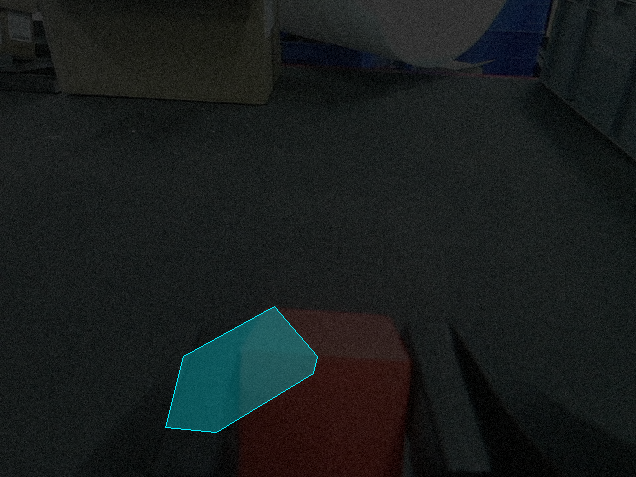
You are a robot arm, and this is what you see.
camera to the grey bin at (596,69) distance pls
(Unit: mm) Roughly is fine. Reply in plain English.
967 mm or so.
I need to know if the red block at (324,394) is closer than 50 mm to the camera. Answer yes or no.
No.
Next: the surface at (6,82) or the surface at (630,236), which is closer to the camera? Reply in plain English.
The nearer one is the surface at (630,236).
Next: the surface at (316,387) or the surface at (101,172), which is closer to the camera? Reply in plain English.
That would be the surface at (316,387).
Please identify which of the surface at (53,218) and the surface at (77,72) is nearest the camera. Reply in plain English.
It's the surface at (53,218).
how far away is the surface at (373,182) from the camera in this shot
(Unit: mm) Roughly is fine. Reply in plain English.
I'd say 749 mm.
